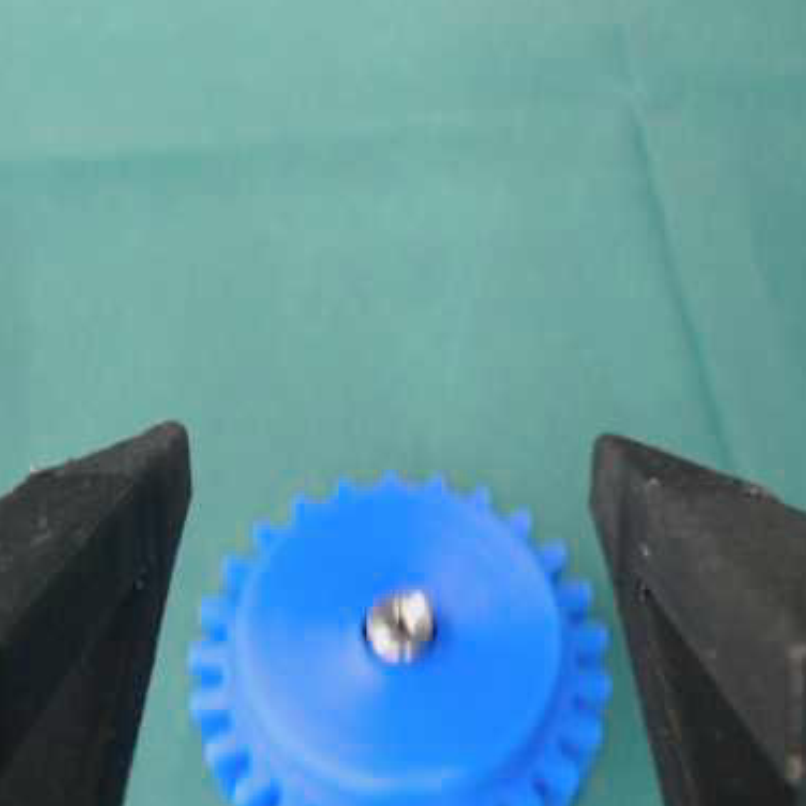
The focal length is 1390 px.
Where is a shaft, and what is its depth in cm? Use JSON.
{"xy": [401, 622], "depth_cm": 24.9}
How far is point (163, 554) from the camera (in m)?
0.147
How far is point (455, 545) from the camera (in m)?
0.259
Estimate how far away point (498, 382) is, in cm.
32.9
